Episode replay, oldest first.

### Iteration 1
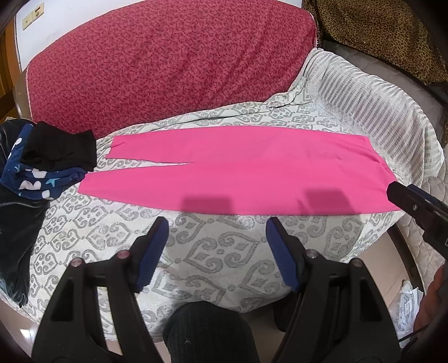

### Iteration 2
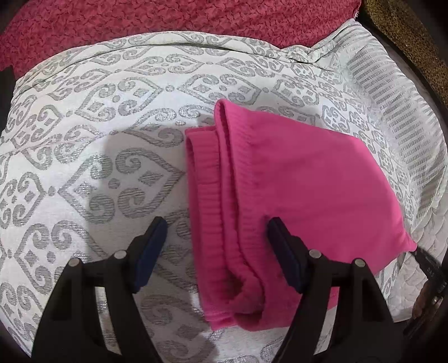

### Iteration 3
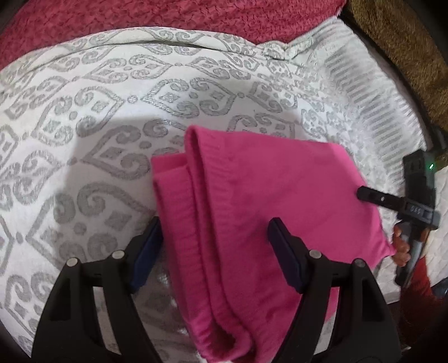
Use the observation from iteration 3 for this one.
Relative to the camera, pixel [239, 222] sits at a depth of 11.4 cm.
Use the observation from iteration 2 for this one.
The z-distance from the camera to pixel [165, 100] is 16.6 cm.
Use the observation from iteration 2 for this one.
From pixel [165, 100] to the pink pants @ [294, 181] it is 15.5 cm.
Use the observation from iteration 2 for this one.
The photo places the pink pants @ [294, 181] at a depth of 13.7 cm.
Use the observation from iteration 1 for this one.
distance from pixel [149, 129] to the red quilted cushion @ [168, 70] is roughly 19.8 cm
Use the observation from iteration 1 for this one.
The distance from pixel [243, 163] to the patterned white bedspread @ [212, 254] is 19.8 cm.
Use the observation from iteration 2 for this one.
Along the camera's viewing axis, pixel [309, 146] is 15.8 cm out.
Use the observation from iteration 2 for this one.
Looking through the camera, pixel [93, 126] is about 13.5 cm away.
